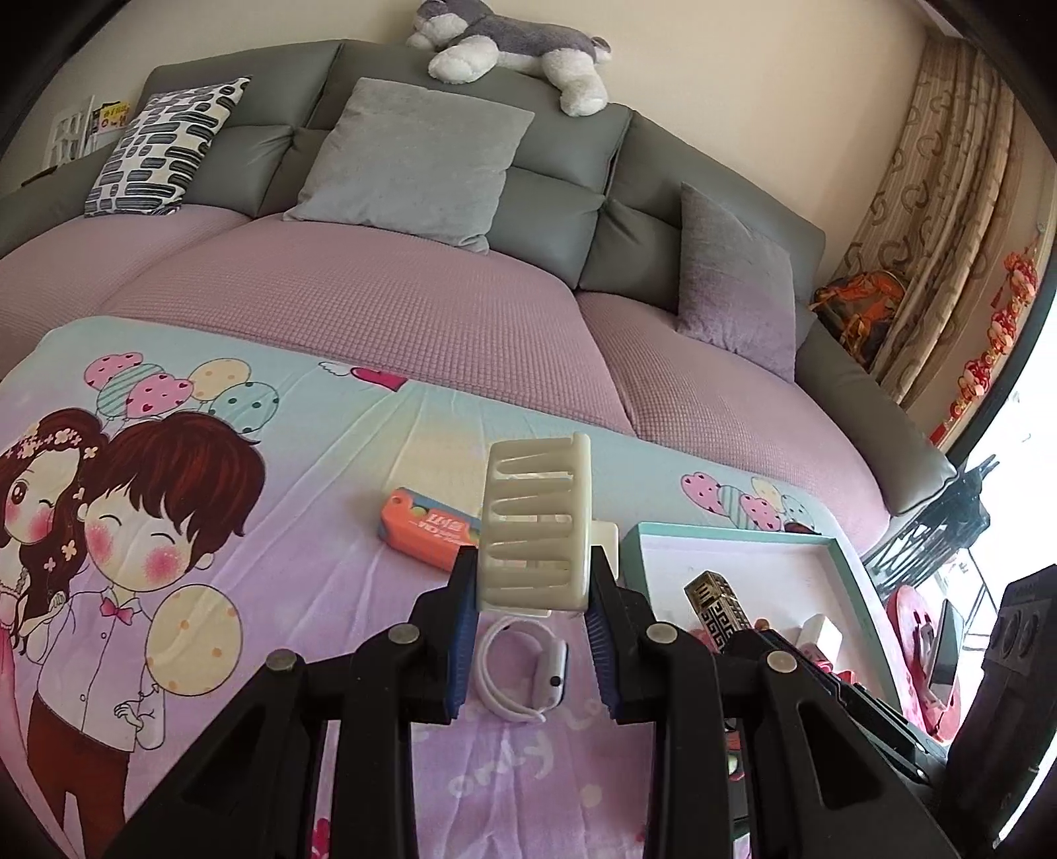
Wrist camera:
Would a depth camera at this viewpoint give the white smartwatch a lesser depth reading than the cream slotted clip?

no

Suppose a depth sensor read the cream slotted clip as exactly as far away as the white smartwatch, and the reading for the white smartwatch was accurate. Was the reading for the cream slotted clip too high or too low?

too high

